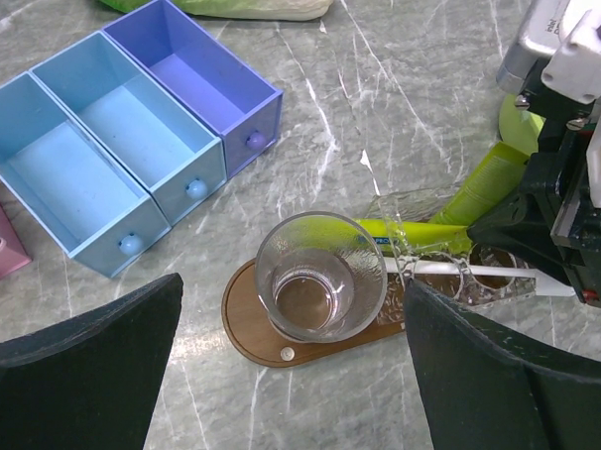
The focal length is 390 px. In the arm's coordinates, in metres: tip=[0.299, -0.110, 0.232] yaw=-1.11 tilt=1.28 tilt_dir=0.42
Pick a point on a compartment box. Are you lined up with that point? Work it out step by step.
Compartment box: pixel (212, 83)
Spot straight below the gripper: (270, 348)
Gap right in the picture ≈ -0.078 m
Gap up in the picture ≈ 0.286 m
Picture right, in the arm's axes = (cos(yaw), sin(yaw)) = (cos(-1.11), sin(-1.11)) = (0.445, -0.896)
Picture up, in the arm's axes = (-sin(yaw), cos(yaw)) = (0.896, 0.445)
Move = gap right × picture right + gap up × picture up = -0.078 × (0.445, -0.896) + 0.286 × (0.896, 0.445) = (0.222, 0.197) m
New position = tip + move = (0.299, -0.110) + (0.222, 0.197) = (0.521, 0.087) m
Length of the move = √(0.222² + 0.197²) = 0.297 m
Lined up (within 0.02 m)? 0.297 ≥ 0.02, so no
